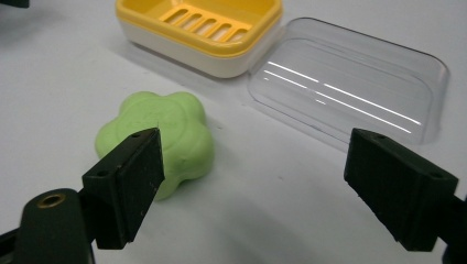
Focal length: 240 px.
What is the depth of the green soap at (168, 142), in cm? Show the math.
Real span ~ 6.3 cm
Opposite edges: (121, 107), (207, 171)
Span in the image = sqrt((207 - 121)**2 + (171 - 107)**2) = 107 px
Depth = focal length * real span / span in the image = 240 * 6.3 / 107 = 14.1 cm
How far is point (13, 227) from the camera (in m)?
0.122
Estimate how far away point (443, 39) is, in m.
0.228
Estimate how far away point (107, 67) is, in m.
0.209
